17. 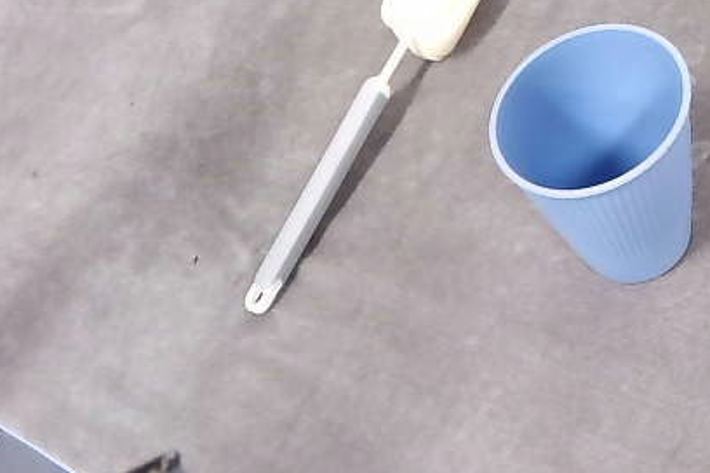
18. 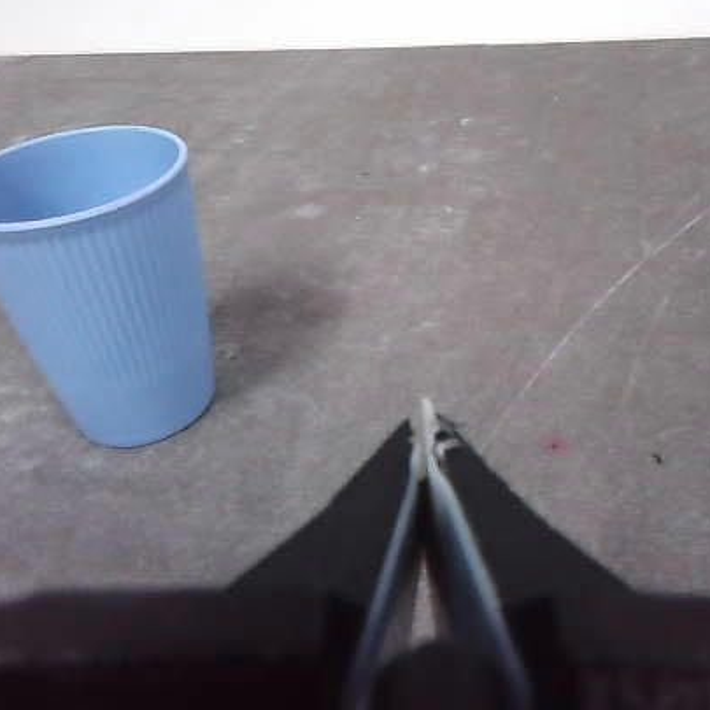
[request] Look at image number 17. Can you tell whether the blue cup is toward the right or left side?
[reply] right
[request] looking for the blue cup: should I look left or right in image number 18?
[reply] left
